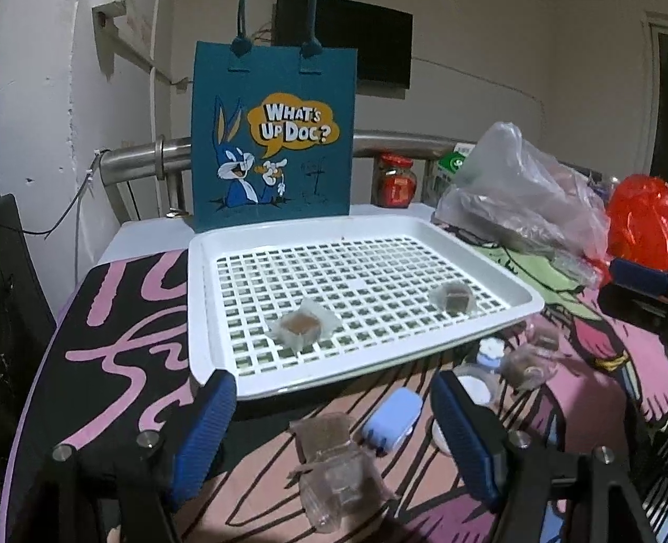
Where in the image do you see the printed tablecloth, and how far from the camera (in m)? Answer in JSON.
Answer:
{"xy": [116, 354], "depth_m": 0.219}

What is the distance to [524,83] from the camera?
188.1cm

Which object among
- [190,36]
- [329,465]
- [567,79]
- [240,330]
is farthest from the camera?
[567,79]

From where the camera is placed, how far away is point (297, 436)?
0.179 metres

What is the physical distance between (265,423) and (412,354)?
0.344 ft

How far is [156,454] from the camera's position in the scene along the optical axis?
2.46 inches

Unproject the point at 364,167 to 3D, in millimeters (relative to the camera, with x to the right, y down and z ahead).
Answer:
(166, -574, 1727)

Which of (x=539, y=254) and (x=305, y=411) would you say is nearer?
(x=305, y=411)

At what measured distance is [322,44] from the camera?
1318 mm

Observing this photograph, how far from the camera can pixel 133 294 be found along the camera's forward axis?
0.300 metres

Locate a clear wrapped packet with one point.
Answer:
(338, 480)

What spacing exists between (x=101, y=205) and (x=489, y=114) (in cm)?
231.6

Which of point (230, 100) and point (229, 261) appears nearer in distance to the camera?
point (229, 261)

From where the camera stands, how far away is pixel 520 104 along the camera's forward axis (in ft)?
6.411

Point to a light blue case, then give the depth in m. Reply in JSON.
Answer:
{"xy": [393, 419], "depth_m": 0.167}

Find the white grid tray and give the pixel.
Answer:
[211,322]

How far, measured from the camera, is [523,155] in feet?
1.390

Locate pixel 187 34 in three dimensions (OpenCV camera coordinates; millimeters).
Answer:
(-694, -1152, 1126)

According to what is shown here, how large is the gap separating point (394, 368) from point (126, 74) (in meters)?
0.792

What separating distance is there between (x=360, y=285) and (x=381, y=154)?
1.342 feet

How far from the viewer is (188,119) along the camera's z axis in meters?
1.343
